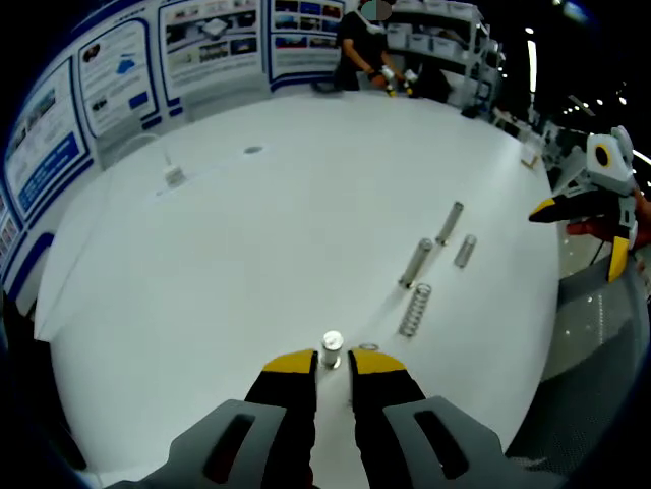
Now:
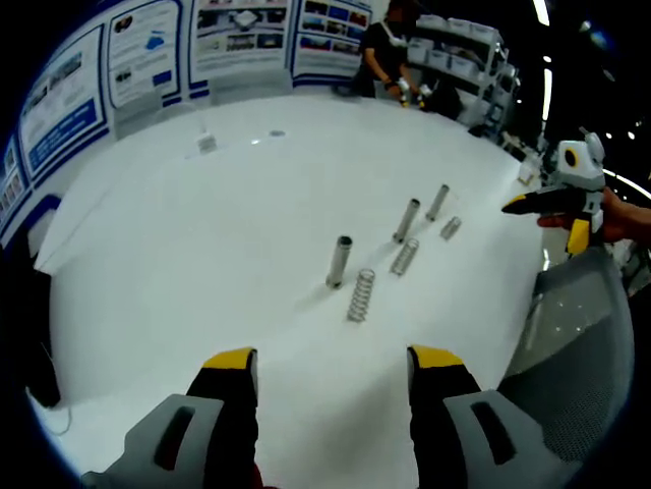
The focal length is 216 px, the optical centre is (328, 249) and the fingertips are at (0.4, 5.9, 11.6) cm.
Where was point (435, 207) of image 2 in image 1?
[448, 229]
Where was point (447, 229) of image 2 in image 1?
[462, 253]
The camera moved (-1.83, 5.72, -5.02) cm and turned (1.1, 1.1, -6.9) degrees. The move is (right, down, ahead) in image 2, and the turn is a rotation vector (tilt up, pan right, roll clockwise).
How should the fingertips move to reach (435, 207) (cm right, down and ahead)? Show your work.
Match in image 1: (448, 229)
Lens distortion: too large to triangulate
Estimated depth ≈ 27.7 cm
Right of the camera ≈ 15.3 cm
Down from the camera ≈ -6.0 cm
Offset = (right, down, depth) - fingertips = (15.3, -6.0, 27.7) - (0.4, 5.9, 11.6) = (14.9, -11.9, 16.1) cm
Between the fingers? no
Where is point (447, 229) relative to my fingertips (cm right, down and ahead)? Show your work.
Match in image 1: (462, 253)
Lens distortion: too large to triangulate
Estimated depth ≈ 27.4 cm
Right of the camera ≈ 16.8 cm
Down from the camera ≈ -2.8 cm
Offset = (right, down, depth) - fingertips = (16.8, -2.8, 27.4) - (0.4, 5.9, 11.6) = (16.4, -8.7, 15.8) cm
Between the fingers? no
